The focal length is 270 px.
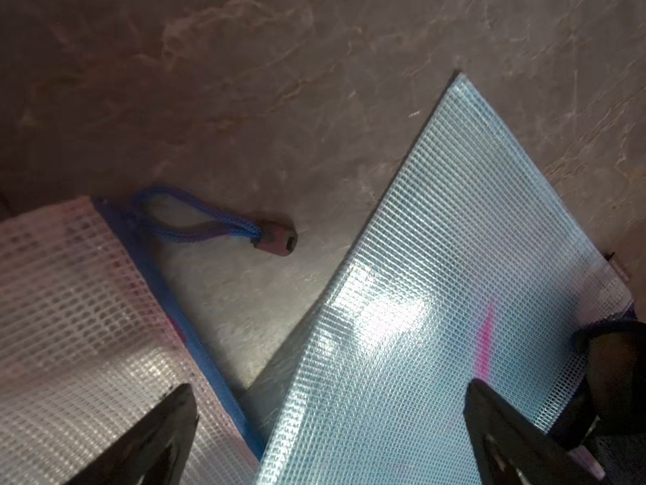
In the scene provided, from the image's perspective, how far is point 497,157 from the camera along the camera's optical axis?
0.15 m

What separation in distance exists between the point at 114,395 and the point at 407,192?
6.15 inches

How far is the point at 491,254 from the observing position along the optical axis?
16.2 cm

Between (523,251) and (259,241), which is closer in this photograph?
(259,241)

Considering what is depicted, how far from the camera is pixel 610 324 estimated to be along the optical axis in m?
0.20

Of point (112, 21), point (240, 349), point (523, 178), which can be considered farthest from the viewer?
point (523, 178)

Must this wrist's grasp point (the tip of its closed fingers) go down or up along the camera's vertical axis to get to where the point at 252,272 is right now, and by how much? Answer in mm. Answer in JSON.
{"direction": "up", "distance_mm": 37}

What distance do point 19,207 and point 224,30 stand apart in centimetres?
9.1

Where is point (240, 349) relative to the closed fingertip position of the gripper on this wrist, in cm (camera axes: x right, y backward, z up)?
(-4.2, -3.5, 0.2)

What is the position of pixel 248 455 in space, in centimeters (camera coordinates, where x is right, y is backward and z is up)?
(-3.9, -14.4, -10.5)

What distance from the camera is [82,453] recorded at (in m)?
0.12

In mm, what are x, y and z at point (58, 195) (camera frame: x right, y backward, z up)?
(-92, -97, 15)

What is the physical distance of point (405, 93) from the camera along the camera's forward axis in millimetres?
123

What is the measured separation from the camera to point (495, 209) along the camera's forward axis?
0.15m

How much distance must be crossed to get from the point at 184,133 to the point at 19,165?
2.03 inches

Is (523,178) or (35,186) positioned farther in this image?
(523,178)

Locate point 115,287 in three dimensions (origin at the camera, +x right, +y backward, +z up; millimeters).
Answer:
(-79, -106, -16)

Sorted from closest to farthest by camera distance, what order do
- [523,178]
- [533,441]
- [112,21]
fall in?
[533,441] < [112,21] < [523,178]

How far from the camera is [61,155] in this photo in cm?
9.4

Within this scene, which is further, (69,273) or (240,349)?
(240,349)

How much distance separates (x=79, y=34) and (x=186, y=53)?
31mm

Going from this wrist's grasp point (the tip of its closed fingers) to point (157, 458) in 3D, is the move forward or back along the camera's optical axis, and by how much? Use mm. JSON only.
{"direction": "back", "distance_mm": 18}

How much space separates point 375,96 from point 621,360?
0.819 ft

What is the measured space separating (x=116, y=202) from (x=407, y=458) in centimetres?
21.9

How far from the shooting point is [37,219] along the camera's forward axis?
0.09 m

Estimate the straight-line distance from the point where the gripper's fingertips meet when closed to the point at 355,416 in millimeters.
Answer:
81

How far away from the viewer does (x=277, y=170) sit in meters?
0.12
